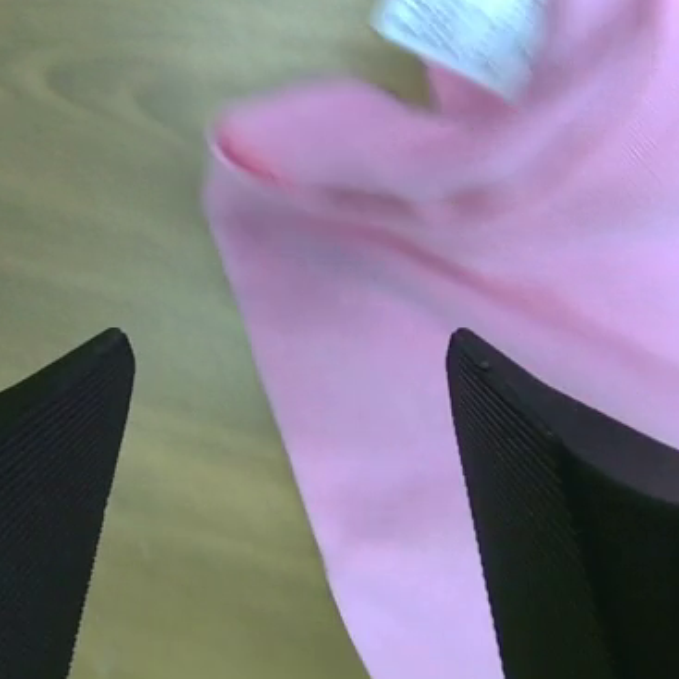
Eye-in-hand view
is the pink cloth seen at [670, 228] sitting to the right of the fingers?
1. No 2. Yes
2.
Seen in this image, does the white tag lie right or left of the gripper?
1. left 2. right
2.
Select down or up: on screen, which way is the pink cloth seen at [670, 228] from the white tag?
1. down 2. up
1.
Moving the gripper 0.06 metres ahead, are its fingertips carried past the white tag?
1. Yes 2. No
2.
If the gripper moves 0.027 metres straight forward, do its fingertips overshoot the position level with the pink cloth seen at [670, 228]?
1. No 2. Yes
1.
